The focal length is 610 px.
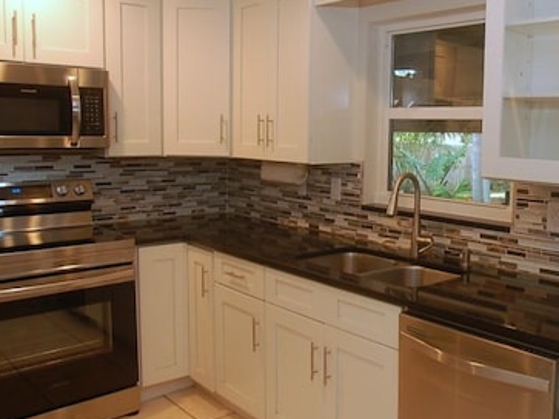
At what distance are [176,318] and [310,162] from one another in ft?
3.57

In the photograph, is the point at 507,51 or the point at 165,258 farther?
the point at 165,258

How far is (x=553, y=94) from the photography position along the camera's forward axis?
200cm

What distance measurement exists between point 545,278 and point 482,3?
1.15 m

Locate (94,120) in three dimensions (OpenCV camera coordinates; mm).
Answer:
(-890, -431, 3000)

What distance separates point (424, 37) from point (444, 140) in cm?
50

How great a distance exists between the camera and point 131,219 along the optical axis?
11.6 feet

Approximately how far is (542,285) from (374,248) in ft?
2.85

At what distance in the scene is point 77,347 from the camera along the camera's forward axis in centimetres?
290

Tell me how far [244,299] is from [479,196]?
1.16 meters

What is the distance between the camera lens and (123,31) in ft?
10.2

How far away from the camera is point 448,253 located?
8.63 feet

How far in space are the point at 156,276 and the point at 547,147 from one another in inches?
77.0

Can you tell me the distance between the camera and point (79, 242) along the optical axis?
2877 mm

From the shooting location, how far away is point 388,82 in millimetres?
2986

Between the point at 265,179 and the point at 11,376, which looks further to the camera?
the point at 265,179

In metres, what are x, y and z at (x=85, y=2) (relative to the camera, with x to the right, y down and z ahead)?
(-0.93, -1.00, 2.98)

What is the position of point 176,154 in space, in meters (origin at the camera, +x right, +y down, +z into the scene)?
(-0.55, -0.29, 3.29)

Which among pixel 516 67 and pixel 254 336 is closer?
pixel 516 67

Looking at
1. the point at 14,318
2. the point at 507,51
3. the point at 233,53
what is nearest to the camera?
the point at 507,51

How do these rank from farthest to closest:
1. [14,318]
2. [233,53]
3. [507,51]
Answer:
[233,53]
[14,318]
[507,51]

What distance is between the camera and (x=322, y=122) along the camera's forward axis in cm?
289

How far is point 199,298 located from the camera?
124 inches
